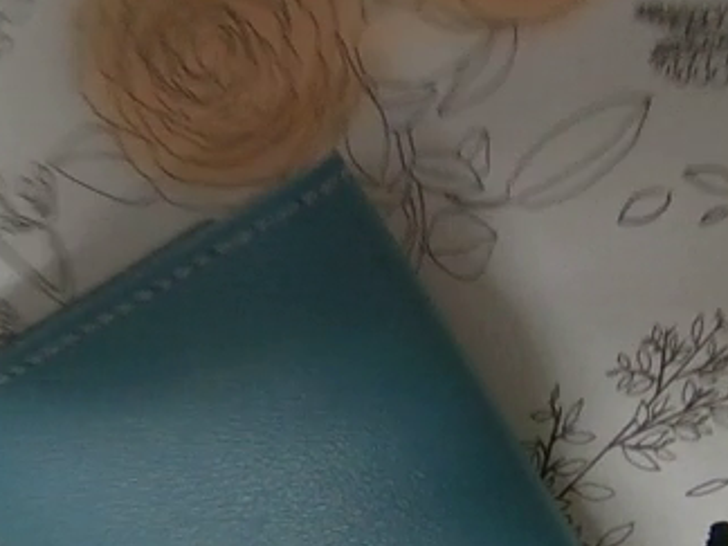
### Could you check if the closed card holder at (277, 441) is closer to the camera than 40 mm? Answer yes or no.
No.

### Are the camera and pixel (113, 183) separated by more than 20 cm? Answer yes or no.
No.

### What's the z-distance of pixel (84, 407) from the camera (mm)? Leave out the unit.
111

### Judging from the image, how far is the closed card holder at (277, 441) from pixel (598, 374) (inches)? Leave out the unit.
1.8

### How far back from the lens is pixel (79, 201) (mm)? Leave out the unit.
121

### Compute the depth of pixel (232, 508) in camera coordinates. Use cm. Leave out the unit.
11.2

